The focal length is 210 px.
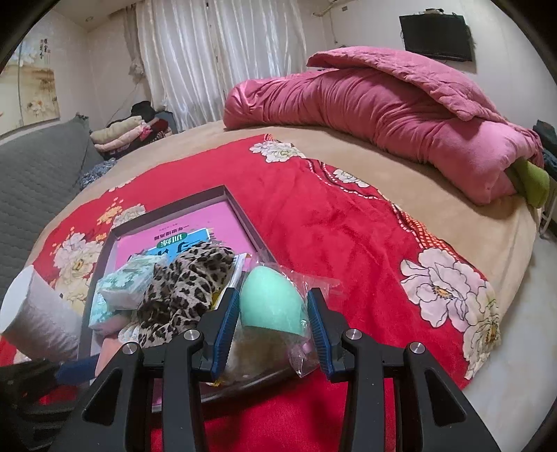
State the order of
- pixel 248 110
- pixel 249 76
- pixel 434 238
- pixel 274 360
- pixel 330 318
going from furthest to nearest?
pixel 249 76, pixel 248 110, pixel 434 238, pixel 274 360, pixel 330 318

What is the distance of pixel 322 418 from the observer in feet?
0.346

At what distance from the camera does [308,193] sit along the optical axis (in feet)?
1.077

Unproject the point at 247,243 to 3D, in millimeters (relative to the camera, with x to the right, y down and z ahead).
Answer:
(-34, 7, 267)

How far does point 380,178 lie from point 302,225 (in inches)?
8.35

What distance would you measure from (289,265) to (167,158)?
829 millimetres

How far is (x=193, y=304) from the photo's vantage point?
0.112 m

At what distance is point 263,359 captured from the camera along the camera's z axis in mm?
115

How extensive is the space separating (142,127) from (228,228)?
187.5 centimetres

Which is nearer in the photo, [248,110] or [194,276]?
[194,276]

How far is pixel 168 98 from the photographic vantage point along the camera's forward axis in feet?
6.570

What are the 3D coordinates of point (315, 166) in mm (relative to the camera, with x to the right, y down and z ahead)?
(84, -147, 417)

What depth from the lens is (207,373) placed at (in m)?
0.061

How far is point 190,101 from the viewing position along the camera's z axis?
2.175m

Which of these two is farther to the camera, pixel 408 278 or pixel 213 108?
pixel 213 108

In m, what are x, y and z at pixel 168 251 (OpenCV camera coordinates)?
(-0.150, 0.019, 0.277)

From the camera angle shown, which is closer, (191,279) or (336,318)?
(336,318)

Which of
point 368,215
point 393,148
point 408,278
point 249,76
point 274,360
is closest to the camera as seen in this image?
point 274,360

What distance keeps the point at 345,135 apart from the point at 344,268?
0.606m

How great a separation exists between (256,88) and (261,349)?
3.682 ft

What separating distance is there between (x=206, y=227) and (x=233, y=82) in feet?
9.197

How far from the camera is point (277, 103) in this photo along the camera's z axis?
2.719 ft

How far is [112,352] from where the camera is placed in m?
0.153
